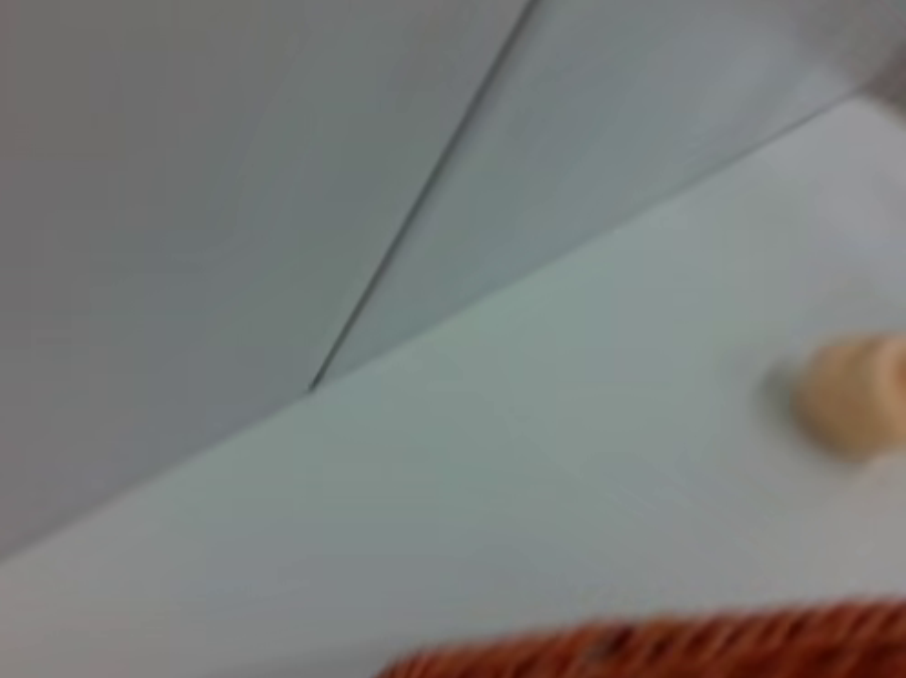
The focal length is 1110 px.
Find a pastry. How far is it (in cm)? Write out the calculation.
Location: (852, 396)
Opposite edges: (850, 339), (850, 458)
Apparent size = 458 - 339 = 119 px
Physical size ≈ 5.6 cm
Depth = focal length × physical size / apparent size = 1110 × 5.6 / 119 = 52.2 cm
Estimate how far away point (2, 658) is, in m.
0.340
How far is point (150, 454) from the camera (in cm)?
38.5
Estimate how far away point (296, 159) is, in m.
0.304
